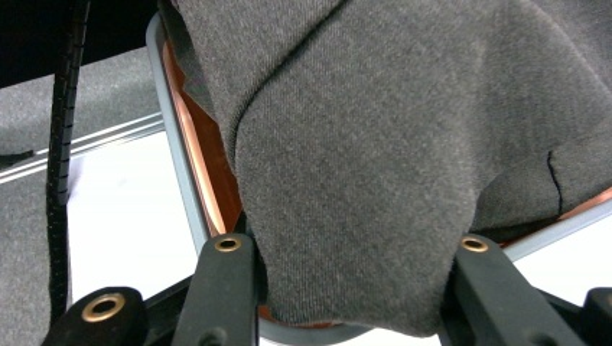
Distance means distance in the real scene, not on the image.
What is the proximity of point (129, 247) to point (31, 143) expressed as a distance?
1.143 metres

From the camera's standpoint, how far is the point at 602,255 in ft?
0.605

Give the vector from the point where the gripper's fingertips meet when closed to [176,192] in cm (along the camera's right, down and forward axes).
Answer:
(-9.6, 0.7, 10.1)

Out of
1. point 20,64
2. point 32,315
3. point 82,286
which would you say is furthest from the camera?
point 20,64

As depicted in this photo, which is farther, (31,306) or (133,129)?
(133,129)

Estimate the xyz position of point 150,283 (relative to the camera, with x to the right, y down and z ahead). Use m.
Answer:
(-0.091, 0.065, 0.183)

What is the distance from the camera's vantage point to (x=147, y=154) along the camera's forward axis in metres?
0.228

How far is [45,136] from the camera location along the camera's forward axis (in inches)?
40.64

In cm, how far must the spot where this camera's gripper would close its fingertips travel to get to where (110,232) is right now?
16.3

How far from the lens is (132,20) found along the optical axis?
39.37 inches

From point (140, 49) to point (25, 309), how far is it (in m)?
0.957

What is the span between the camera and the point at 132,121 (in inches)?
41.77

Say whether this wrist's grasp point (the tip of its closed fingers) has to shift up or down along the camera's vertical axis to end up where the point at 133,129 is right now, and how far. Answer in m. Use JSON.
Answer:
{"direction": "up", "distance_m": 0.154}

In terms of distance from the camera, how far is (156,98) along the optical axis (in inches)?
43.71

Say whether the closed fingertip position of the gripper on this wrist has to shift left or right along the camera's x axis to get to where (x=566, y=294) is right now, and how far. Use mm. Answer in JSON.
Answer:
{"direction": "right", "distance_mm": 137}

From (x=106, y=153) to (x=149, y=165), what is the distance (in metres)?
0.036

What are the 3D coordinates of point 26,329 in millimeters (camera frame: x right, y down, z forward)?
(-659, 371, 739)

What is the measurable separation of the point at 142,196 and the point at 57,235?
6.4cm

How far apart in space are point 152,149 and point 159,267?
0.089 m

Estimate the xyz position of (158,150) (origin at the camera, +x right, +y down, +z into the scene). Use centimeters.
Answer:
(-10.8, -1.6, 23.0)

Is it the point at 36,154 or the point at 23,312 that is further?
the point at 36,154

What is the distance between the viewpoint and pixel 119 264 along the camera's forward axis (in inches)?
7.46

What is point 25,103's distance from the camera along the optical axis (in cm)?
110.9

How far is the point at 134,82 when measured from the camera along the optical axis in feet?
3.777

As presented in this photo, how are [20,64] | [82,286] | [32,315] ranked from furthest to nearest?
[20,64]
[32,315]
[82,286]

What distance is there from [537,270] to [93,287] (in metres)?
0.260

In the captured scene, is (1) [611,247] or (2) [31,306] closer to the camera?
(1) [611,247]
